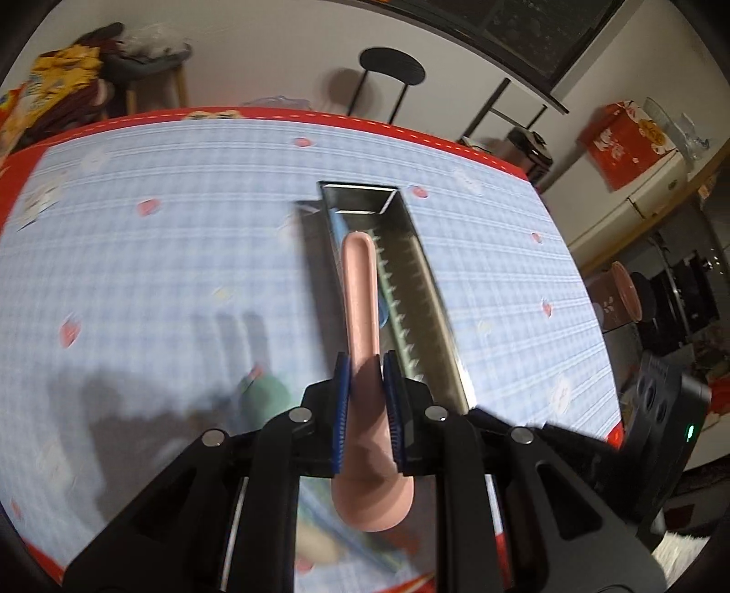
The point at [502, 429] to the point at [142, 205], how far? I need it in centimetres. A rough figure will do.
My estimate is 35 centimetres.

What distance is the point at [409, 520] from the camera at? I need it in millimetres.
Around 189 millimetres.

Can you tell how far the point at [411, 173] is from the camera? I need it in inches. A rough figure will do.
16 inches from the camera.

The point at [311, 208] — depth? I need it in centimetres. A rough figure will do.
Somewhere near 30 centimetres.

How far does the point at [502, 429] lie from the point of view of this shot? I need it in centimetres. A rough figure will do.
About 7 centimetres from the camera.

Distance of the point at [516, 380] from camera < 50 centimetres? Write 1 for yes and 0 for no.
1

